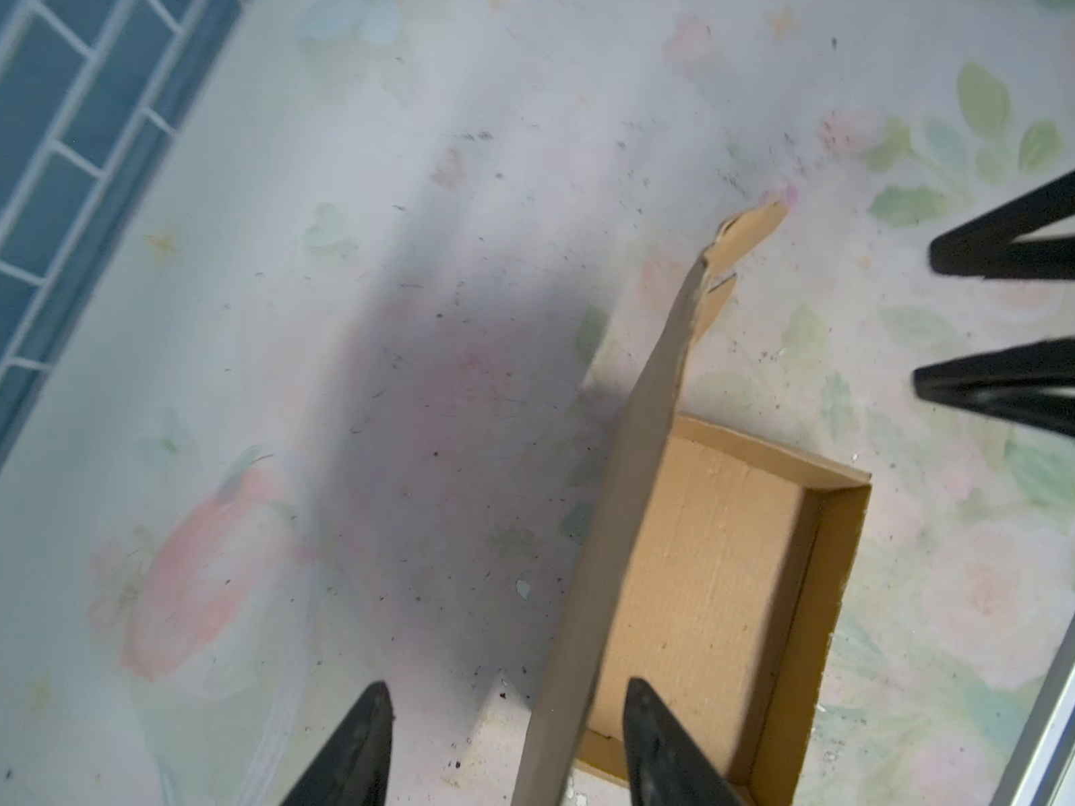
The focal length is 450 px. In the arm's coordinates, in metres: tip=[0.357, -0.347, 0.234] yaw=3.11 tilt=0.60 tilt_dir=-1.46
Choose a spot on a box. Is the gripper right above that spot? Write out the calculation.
Box: at (712, 574)
Where the gripper would land: (529, 560)
Error right in the picture ≈ 0.121 m
Error up in the picture ≈ -0.008 m
Picture right, in the arm's axes = (cos(yaw), sin(yaw)) = (cos(3.11), sin(3.11)) = (-1.000, 0.032)
Picture up, in the arm's axes = (-sin(yaw), cos(yaw)) = (-0.032, -1.000)
Move = error right × picture right + error up × picture up = 0.121 × (-1.000, 0.032) + (-0.008) × (-0.032, -1.000) = (-0.121, 0.012) m
Target = tip + move = (0.357, -0.347) + (-0.121, 0.012) = (0.236, -0.335) m
Length of the move = √((-0.121)² + 0.012²) = 0.122 m
Lined up (within 0.02 m)? 0.122 ≥ 0.02, so no
